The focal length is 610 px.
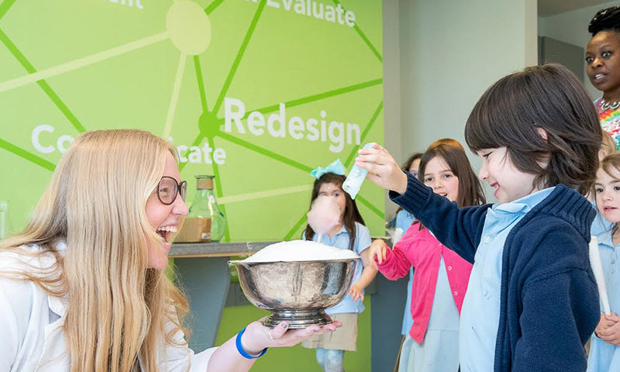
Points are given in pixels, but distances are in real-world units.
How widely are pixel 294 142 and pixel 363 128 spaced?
1.85 ft

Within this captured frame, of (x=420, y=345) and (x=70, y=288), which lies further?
(x=420, y=345)

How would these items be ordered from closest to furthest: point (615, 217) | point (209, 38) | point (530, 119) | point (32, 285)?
point (32, 285)
point (530, 119)
point (615, 217)
point (209, 38)

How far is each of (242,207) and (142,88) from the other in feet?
2.53

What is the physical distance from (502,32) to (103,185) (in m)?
3.83

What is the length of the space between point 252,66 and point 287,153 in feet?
1.65

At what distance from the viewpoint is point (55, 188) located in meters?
1.27

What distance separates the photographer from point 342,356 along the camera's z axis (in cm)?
316

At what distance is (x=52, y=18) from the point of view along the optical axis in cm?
259

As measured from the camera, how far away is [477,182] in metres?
2.70

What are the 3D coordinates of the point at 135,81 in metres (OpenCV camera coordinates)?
(-0.80, -0.48, 2.81)

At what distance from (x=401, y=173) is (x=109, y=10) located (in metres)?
1.79

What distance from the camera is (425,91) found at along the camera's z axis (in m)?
4.99

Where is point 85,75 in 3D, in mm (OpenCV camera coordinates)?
(-980, -482, 2678)

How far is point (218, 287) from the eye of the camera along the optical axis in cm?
274

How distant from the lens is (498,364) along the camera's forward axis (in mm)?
1344

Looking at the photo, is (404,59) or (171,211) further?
(404,59)

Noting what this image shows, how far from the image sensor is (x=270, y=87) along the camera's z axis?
3.31m

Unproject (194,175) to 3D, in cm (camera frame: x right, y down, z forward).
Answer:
(-56, -5, 295)

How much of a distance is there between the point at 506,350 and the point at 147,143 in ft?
2.93

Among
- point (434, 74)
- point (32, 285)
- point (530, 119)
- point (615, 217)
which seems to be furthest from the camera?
point (434, 74)

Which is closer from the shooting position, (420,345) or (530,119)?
(530,119)

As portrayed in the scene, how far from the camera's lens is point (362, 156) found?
4.89ft
